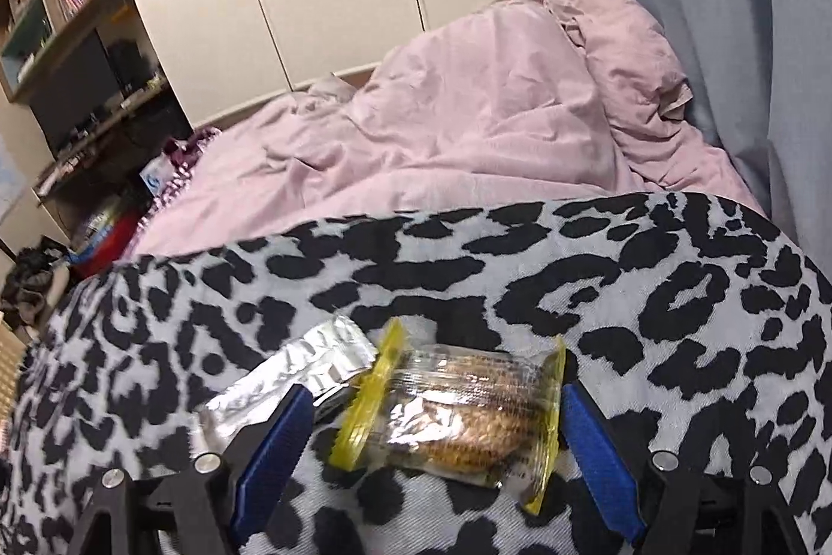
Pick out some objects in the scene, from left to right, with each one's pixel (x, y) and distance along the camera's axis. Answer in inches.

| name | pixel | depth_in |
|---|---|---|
| silver foil packet | [335, 352] | 5.4 |
| clear yellow snack package | [490, 419] | 4.0 |

